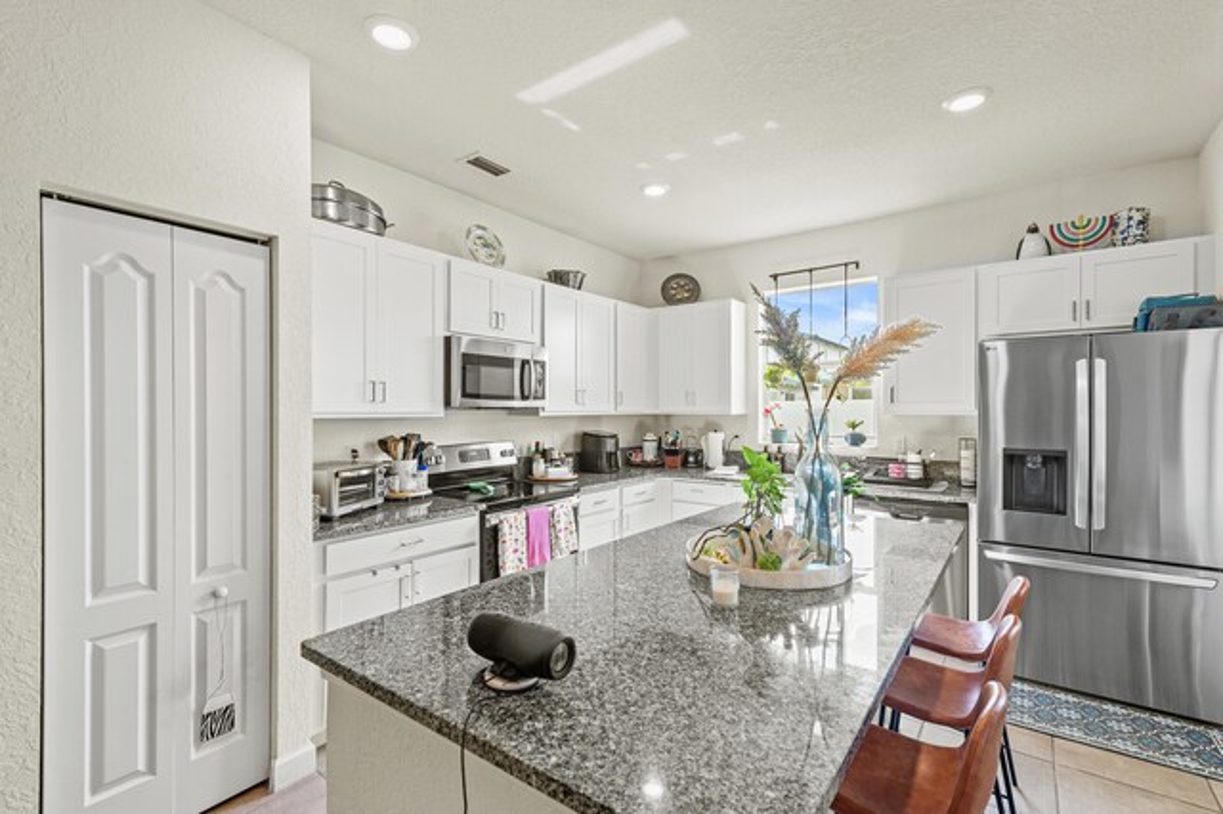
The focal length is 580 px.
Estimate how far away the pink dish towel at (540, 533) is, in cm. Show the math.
Endpoints: (539, 506), (539, 566)
Actual span: about 34.3 cm
Span in the image = 566 - 506 = 60 px
Distance from the camera = focal length * actual span / span in the image = 580 * 34.3 / 60 = 331.6 cm
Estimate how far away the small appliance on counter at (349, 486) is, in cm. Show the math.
Endpoints: (313, 490), (386, 490)
Actual span: about 33.6 cm
Span in the image = 386 - 313 = 73 px
Distance from the camera = focal length * actual span / span in the image = 580 * 33.6 / 73 = 267.0 cm
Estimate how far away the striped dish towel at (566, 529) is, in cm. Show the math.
Endpoints: (563, 500), (565, 556)
Actual span: about 34.1 cm
Span in the image = sqrt((565 - 563)^2 + (556 - 500)^2) = 56 px
Distance from the camera = focal length * actual span / span in the image = 580 * 34.1 / 56 = 353.2 cm
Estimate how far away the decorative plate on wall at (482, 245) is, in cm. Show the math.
Endpoints: (485, 225), (485, 265)
Actual span: about 25.2 cm
Span in the image = 265 - 225 = 40 px
Distance from the camera = focal length * actual span / span in the image = 580 * 25.2 / 40 = 365.4 cm
